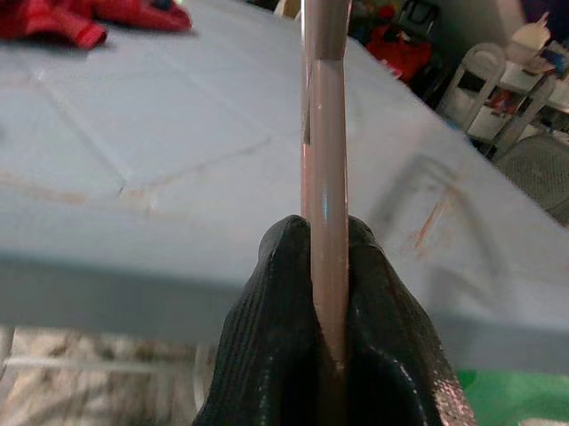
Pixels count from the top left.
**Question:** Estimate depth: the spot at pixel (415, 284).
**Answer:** The camera is 0.167 m from the spot at pixel (415, 284).

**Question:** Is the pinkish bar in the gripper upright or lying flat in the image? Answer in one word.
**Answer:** Upright

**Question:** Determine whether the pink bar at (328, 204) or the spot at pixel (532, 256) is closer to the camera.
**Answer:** It's the pink bar at (328, 204).

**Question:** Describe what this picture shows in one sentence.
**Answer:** A dark gripper holds a thin pinkish bar upright in front of a worn, light grey table, with red fabric on the table and chairs in the background.

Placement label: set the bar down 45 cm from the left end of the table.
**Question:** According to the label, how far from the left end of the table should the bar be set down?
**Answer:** The label says the bar should be set down 45 cm from the left end of the table.

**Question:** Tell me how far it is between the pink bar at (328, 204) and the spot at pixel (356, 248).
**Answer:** It's about 0.011 m.

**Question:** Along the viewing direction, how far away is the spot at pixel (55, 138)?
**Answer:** About 0.160 m from the camera.

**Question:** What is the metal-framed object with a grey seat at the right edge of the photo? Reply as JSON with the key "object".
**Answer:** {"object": "chair"}

